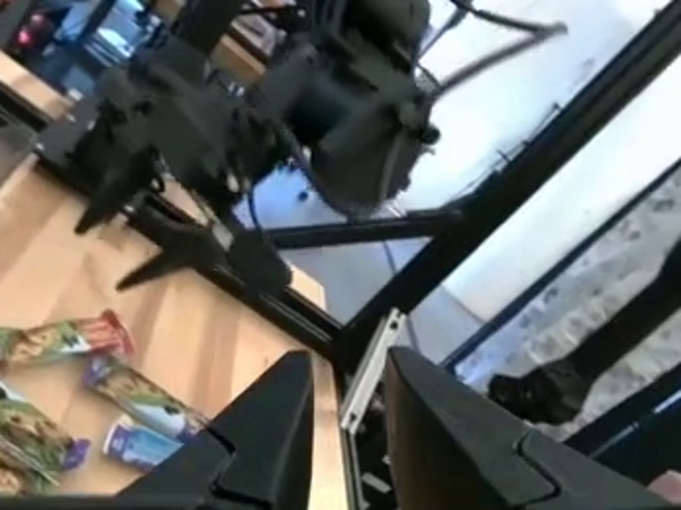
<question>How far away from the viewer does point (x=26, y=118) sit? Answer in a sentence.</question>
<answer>Point (x=26, y=118) is at a depth of 666mm.</answer>
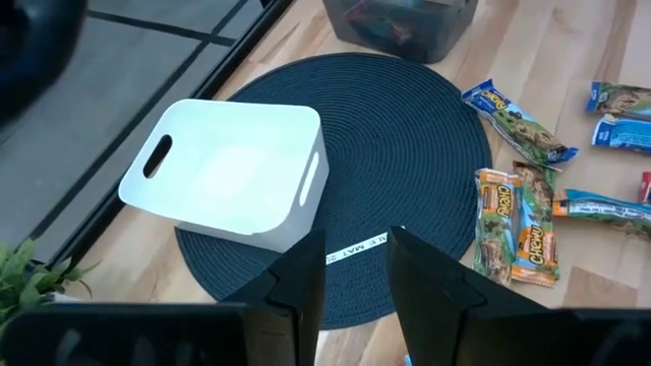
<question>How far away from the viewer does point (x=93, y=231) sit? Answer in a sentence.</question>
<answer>Point (x=93, y=231) is at a depth of 410mm.</answer>
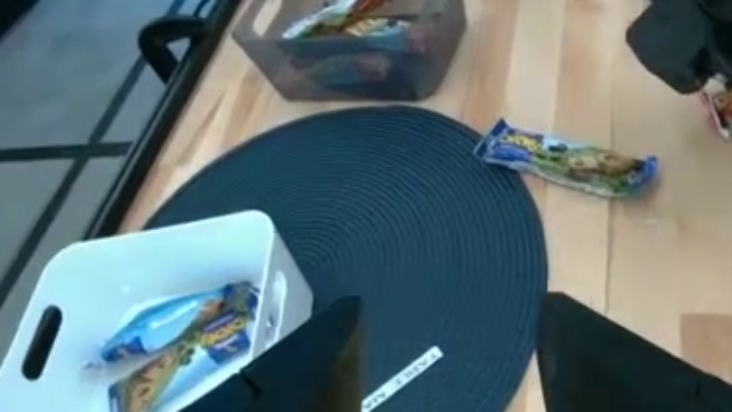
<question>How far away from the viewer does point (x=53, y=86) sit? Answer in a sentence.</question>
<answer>Point (x=53, y=86) is at a depth of 2691mm.</answer>
